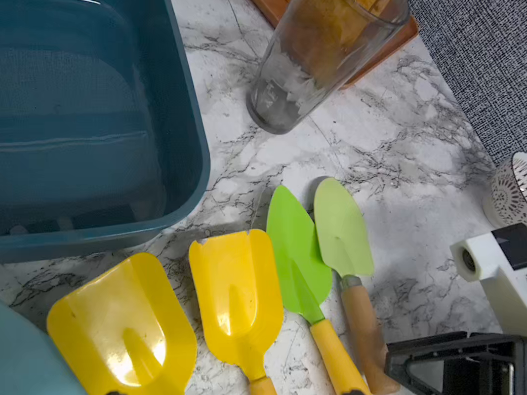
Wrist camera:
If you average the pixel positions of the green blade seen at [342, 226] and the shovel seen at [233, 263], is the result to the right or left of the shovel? Right
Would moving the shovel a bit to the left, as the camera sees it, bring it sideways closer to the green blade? No
